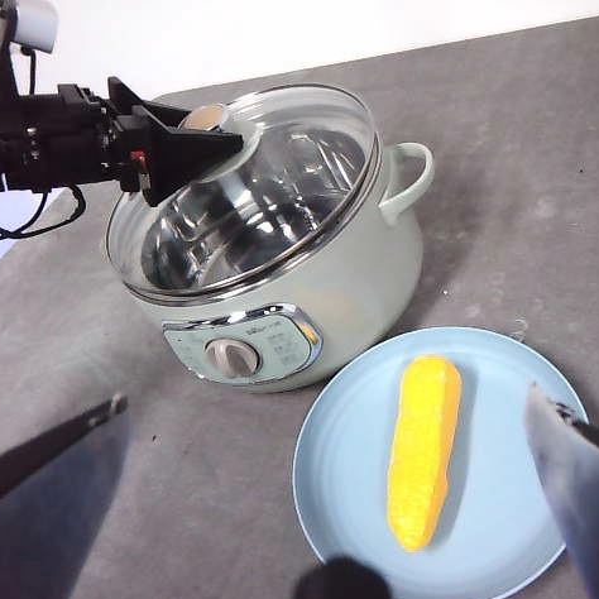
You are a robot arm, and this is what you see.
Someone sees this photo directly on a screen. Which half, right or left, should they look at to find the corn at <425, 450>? Right.
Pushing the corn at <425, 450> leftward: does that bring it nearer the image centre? Yes.
